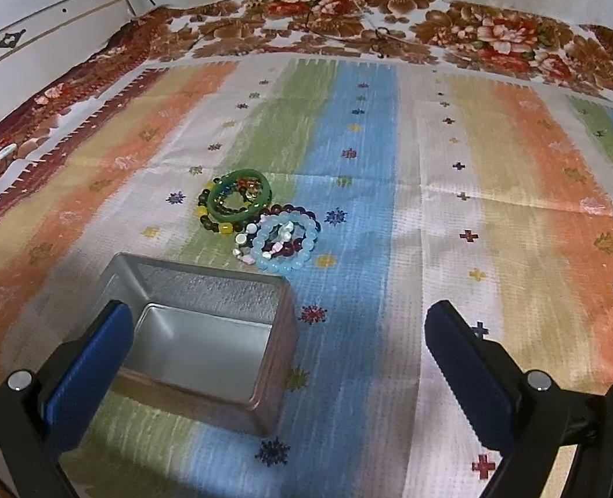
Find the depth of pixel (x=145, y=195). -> 410 mm
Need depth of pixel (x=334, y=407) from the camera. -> 235 mm
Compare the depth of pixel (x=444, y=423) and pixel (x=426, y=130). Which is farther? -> Pixel (x=426, y=130)
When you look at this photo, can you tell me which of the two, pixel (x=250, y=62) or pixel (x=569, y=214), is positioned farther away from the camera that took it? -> Pixel (x=250, y=62)
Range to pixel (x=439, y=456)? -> 202 mm
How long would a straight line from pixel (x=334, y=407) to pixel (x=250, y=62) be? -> 716 mm
